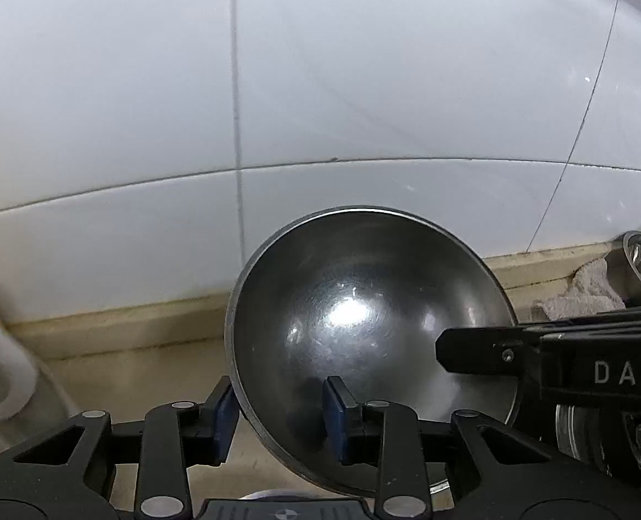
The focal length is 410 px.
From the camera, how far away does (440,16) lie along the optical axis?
23.7 cm

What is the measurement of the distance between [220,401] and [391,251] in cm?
9.8

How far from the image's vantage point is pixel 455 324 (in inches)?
6.76

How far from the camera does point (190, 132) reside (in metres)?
0.251

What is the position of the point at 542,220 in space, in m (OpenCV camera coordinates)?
(0.252, -0.048, 0.414)

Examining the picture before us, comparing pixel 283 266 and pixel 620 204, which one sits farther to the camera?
pixel 620 204

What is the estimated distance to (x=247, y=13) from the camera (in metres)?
0.209

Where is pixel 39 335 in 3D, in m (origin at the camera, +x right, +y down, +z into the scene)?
(-0.258, 0.067, 0.309)

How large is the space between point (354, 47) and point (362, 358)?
19.5cm

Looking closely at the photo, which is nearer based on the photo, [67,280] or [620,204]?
[67,280]

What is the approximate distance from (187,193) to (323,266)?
0.157 metres

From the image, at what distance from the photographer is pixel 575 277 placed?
0.468 metres

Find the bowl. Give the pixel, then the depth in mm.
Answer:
(369, 336), 170 mm

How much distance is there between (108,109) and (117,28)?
0.178 feet

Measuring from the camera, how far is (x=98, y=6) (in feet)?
0.575

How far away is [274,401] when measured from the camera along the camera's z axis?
0.466 ft

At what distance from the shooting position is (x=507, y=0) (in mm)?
235
